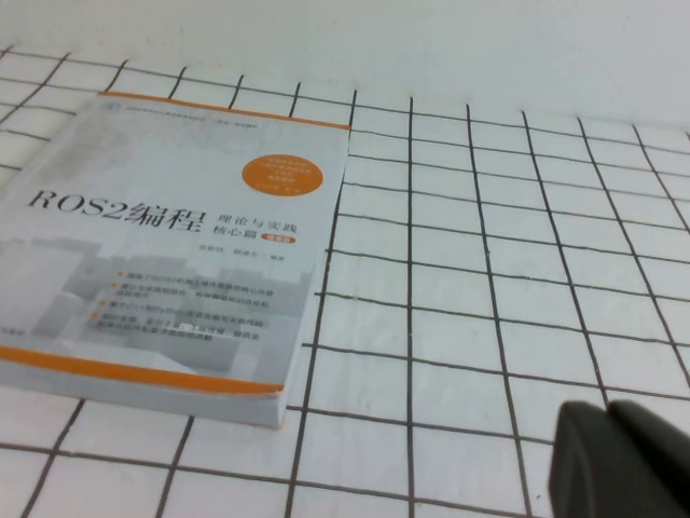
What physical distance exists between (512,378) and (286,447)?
0.124 m

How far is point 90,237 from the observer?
0.354 meters

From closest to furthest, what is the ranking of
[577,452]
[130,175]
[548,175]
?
[577,452], [130,175], [548,175]

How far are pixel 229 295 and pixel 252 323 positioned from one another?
0.91 inches

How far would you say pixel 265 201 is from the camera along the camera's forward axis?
397 mm

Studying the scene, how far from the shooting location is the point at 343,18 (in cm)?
53.5

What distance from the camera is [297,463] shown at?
281 millimetres

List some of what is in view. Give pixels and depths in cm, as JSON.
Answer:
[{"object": "book", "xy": [174, 231], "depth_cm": 36.5}]

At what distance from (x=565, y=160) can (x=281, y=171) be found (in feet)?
0.777

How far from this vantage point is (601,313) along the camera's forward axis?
384mm

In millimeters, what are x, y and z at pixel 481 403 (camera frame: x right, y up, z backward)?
(68, -64, -320)

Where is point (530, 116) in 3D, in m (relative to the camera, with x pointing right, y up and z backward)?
(0.164, 0.137, -0.574)

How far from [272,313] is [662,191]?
0.341 meters

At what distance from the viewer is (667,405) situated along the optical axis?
0.335 meters

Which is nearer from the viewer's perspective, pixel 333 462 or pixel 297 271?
pixel 333 462

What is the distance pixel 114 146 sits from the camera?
43.1 cm

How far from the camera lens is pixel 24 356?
0.290 meters

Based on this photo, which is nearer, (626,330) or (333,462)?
(333,462)
